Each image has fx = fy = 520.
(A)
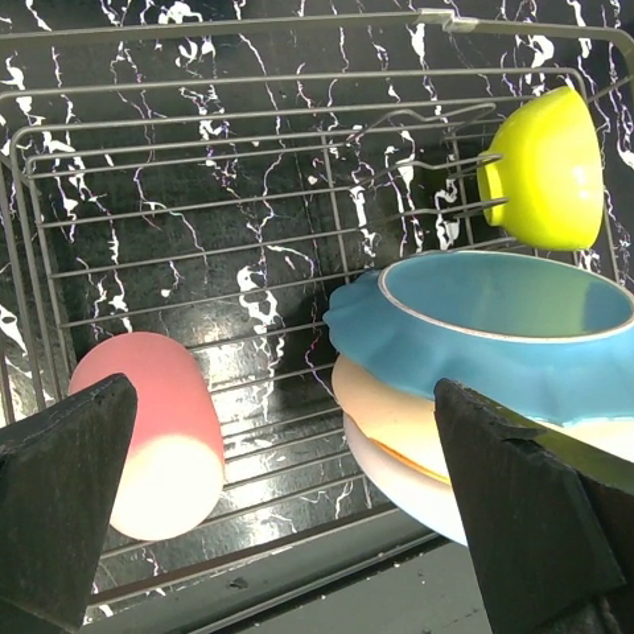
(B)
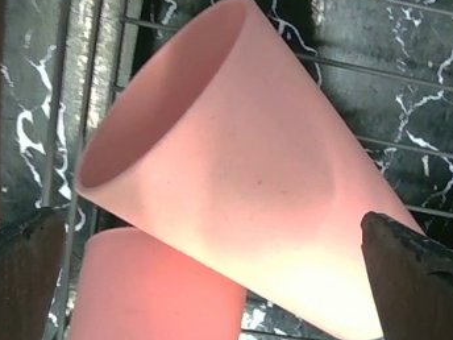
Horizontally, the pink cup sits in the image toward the left.
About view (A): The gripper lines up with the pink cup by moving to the left.
